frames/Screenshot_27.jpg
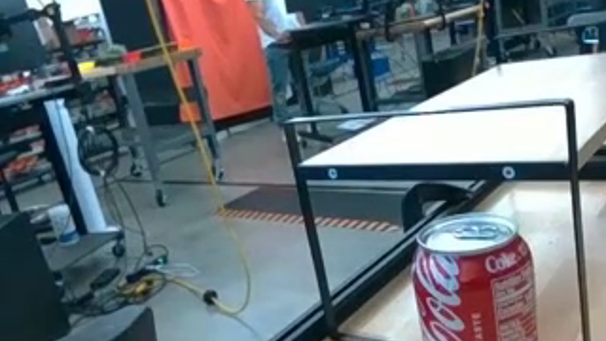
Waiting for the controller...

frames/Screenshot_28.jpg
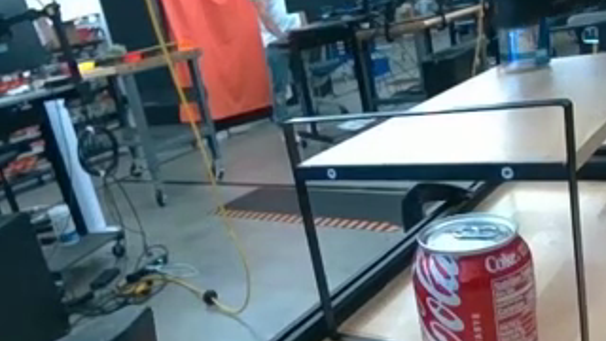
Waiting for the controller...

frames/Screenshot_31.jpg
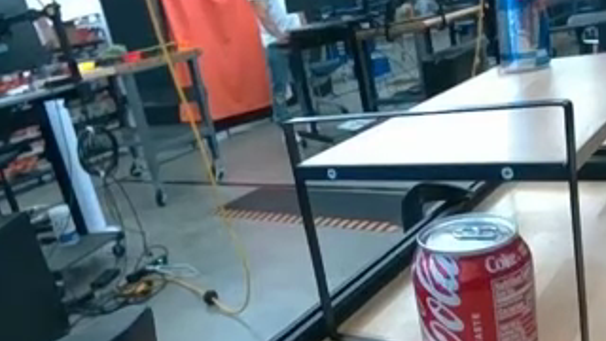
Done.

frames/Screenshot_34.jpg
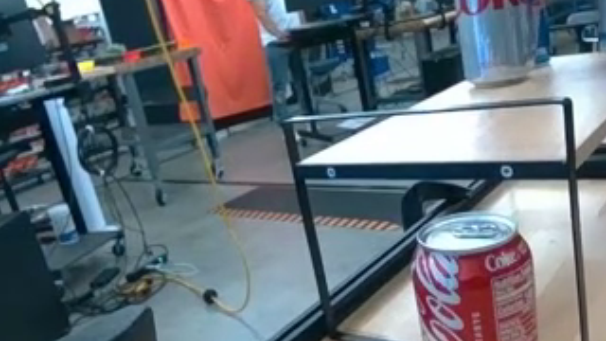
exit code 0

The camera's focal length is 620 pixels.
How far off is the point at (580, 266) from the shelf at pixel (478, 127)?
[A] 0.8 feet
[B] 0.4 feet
[B]
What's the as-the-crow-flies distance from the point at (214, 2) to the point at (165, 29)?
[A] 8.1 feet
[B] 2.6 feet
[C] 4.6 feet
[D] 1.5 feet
[D]
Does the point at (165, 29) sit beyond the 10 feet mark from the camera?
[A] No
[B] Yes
[B]
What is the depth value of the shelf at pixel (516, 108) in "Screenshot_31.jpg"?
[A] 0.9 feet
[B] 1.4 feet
[B]
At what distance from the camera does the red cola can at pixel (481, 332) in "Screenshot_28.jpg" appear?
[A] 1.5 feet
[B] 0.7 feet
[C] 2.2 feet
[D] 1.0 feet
[D]
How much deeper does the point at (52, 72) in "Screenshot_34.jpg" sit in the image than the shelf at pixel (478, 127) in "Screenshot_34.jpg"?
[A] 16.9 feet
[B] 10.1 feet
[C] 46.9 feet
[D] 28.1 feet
[B]
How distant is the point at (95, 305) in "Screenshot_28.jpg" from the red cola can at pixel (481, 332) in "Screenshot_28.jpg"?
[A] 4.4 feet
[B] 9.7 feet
[B]
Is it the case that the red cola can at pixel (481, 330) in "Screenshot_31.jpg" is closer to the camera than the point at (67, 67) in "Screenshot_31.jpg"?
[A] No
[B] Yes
[B]
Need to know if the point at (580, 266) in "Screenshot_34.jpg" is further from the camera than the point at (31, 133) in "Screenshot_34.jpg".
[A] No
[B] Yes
[A]
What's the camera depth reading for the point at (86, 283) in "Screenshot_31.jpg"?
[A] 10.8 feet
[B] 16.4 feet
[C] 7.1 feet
[A]
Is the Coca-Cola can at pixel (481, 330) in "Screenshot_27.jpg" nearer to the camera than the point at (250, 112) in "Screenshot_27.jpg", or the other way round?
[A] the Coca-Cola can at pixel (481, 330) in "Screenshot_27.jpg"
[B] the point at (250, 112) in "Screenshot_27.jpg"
[A]
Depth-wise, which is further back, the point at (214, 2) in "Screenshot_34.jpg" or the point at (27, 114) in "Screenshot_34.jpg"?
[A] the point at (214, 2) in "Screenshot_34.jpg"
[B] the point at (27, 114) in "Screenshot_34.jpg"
[A]
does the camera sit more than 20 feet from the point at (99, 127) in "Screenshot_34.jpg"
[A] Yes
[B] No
[B]
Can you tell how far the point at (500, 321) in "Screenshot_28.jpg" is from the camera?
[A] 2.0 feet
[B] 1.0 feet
[B]
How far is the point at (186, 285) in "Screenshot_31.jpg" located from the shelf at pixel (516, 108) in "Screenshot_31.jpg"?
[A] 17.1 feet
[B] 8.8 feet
[B]
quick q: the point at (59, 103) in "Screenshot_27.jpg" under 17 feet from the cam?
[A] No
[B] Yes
[B]
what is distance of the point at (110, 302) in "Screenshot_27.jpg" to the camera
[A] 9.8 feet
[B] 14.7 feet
[A]
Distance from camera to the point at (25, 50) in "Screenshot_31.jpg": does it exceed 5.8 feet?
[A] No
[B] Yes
[B]
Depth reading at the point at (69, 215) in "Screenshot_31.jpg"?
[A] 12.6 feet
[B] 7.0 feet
[A]
